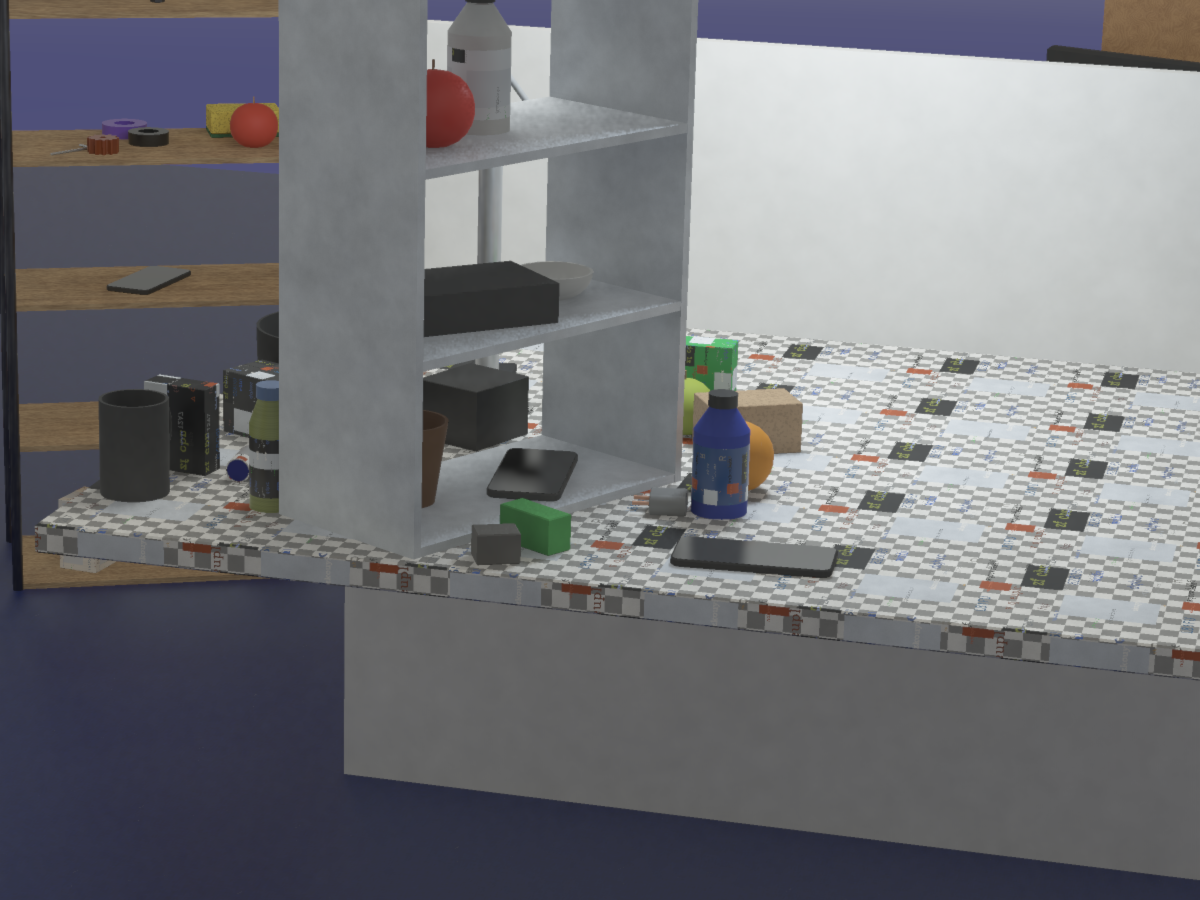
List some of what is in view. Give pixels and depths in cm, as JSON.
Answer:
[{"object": "bottle", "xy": [264, 449], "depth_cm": 318.8}, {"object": "mug", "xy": [134, 445], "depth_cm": 321.1}]

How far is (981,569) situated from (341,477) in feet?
2.060

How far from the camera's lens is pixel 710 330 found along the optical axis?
156.13 inches

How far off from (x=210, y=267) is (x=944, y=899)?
1.767 meters

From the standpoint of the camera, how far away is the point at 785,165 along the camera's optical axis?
3889 mm

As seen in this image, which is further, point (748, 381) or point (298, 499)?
point (748, 381)

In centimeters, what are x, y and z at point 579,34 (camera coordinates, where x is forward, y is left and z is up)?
(331.6, 2.1, 43.0)

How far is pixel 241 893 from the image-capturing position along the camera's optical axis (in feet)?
12.756

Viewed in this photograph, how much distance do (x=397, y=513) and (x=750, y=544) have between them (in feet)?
1.134

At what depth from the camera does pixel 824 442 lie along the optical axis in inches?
137.95

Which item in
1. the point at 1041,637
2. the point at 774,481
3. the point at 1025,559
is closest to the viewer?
the point at 1041,637

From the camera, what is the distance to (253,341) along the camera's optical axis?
641.8 centimetres

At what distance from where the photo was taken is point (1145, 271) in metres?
3.815

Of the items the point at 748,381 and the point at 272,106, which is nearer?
the point at 748,381

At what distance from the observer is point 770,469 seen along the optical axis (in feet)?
10.841

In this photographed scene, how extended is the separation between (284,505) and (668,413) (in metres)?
0.419

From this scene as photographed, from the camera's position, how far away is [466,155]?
304.9 centimetres

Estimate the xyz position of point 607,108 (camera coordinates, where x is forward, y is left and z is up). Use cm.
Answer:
(330.6, -0.8, 35.2)
